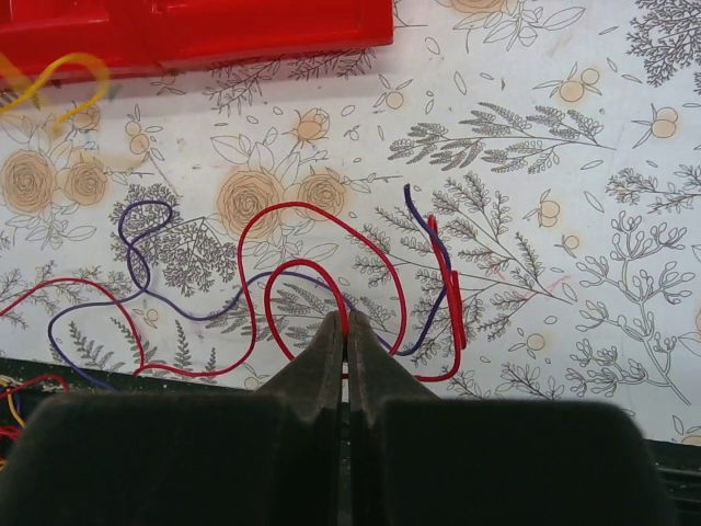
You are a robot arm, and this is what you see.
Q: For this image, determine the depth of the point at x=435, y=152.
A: 22.7 centimeters, roughly.
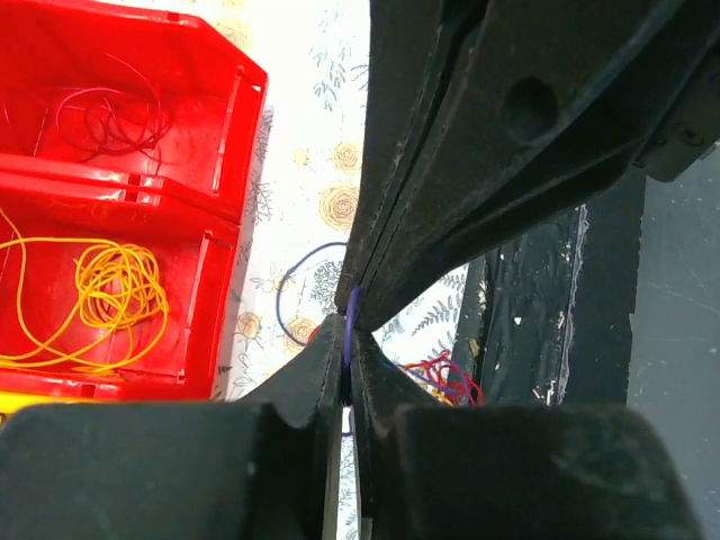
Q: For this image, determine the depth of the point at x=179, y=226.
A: 28.8 centimeters, roughly.
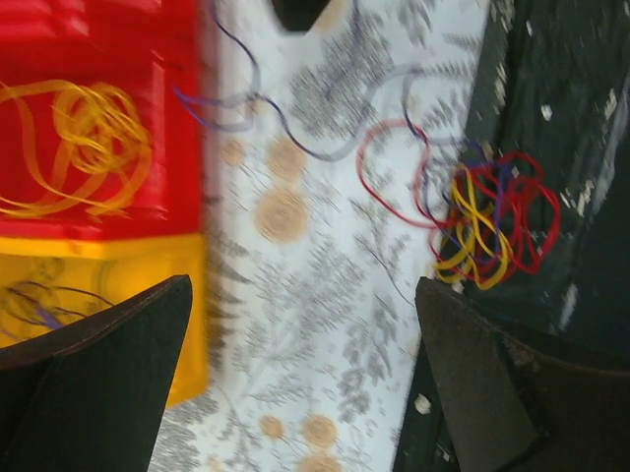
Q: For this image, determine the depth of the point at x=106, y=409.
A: 8.8 centimeters, roughly.
